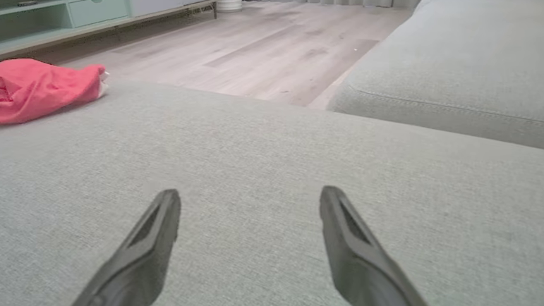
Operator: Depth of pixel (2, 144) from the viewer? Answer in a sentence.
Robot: I'd estimate 0.361 m.
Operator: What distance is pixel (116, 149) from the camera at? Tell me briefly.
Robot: 0.338 m.
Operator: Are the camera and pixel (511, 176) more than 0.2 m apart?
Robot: yes
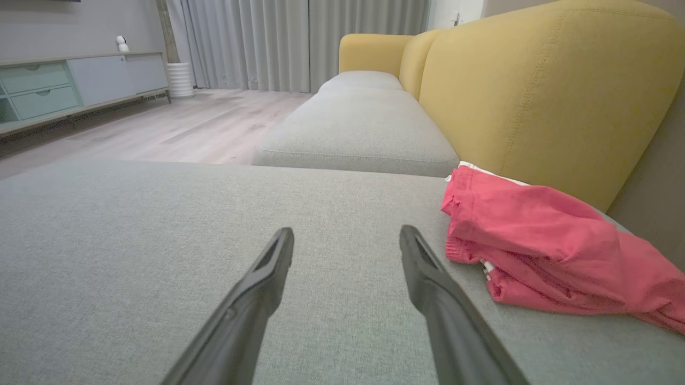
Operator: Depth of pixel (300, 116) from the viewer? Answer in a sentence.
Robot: I'd estimate 0.881 m.
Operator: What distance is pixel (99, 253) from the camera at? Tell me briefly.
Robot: 0.259 m.
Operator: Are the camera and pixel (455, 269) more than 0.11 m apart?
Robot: yes
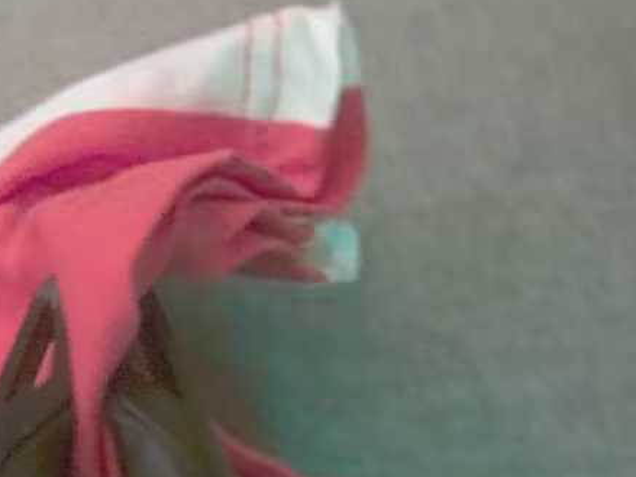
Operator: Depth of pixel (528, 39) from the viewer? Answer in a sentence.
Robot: I'd estimate 0.186 m.
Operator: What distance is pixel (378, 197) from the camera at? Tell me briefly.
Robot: 0.174 m.
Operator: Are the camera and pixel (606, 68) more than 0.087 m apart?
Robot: yes
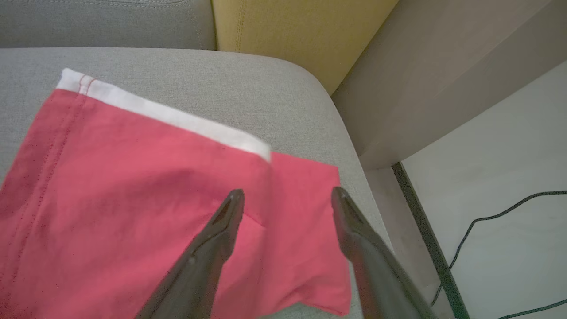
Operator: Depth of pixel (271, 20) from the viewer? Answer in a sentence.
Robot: I'd estimate 0.356 m.
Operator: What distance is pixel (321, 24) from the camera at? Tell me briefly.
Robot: 0.376 m.
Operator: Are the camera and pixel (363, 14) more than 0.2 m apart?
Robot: yes
